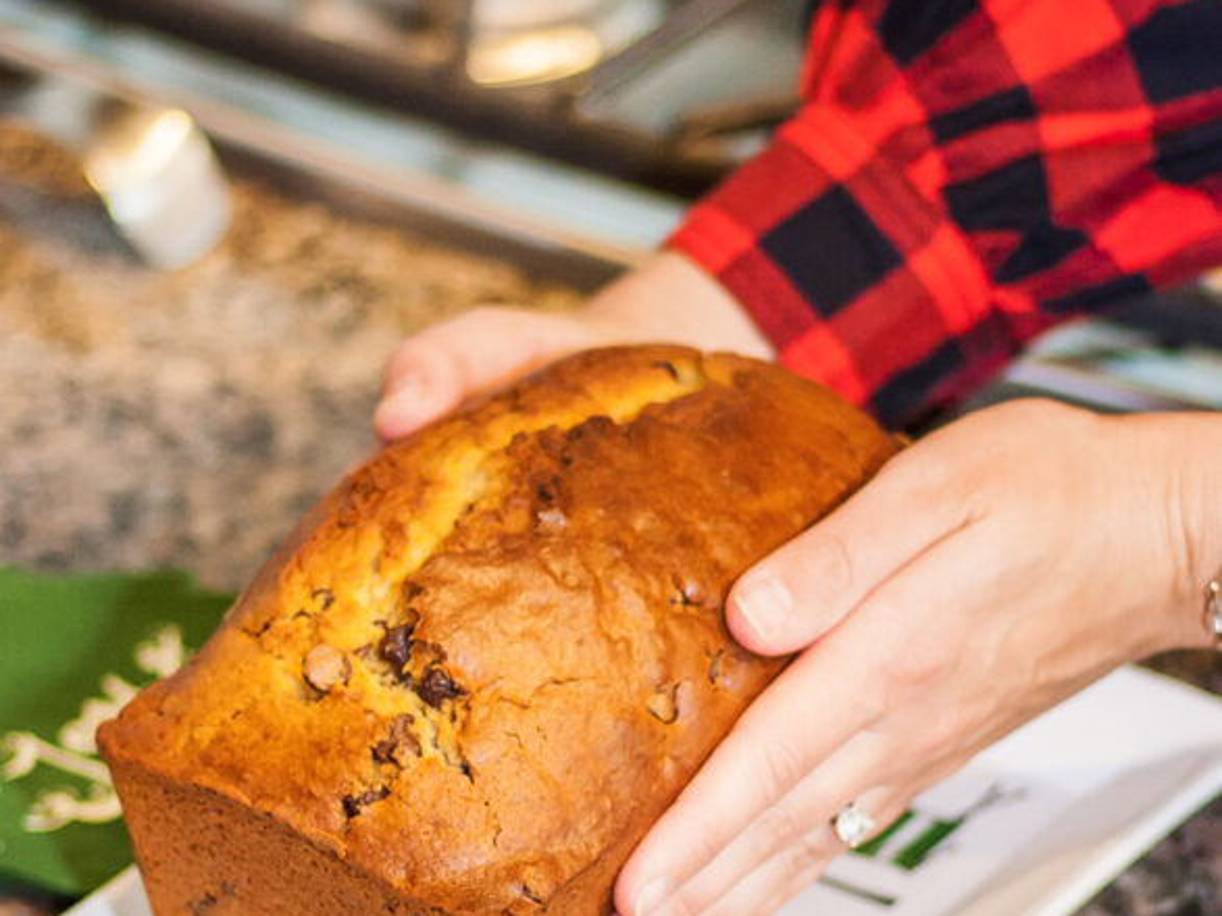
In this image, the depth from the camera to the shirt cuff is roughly 905 millimeters.
